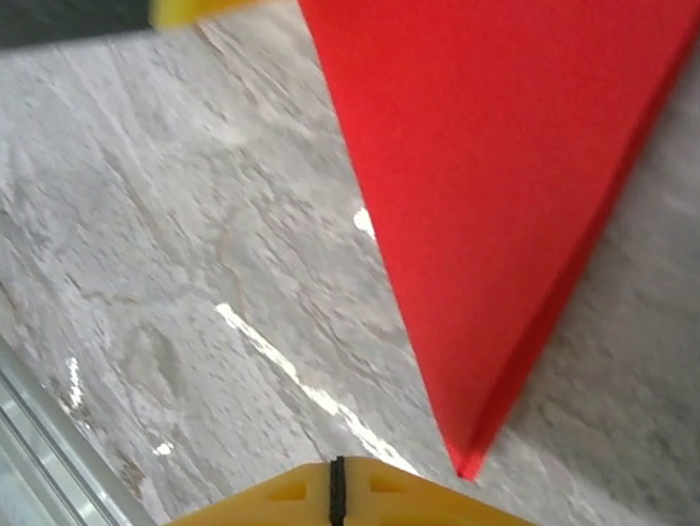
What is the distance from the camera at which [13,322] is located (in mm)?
254

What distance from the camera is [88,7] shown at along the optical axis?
74 millimetres

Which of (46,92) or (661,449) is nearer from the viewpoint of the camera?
(661,449)

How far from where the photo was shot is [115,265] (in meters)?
0.182

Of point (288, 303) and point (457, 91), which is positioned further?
point (288, 303)

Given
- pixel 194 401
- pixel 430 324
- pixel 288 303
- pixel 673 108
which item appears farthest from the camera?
pixel 194 401

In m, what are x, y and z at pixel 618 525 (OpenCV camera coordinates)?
(0.046, 0.045, 0.096)

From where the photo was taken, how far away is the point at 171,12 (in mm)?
75

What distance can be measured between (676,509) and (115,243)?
16.2 centimetres

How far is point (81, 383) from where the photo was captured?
0.730 feet

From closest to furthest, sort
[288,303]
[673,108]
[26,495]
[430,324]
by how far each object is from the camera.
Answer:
[673,108]
[430,324]
[288,303]
[26,495]

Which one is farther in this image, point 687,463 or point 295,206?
point 295,206

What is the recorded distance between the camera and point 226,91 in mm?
130

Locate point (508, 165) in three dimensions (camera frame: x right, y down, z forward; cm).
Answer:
(2.5, -1.6, 9.1)

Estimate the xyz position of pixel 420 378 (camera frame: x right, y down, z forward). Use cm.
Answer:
(1.4, 2.4, 11.5)

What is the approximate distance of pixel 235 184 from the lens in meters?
0.136

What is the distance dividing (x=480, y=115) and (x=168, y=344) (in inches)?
4.82

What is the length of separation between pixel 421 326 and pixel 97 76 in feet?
0.404

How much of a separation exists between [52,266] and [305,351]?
0.434 feet

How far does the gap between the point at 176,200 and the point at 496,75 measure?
0.096 metres

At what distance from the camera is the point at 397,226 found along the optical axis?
0.354ft

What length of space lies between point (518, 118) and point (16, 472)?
1.114 ft

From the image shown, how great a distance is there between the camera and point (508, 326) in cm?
9.8
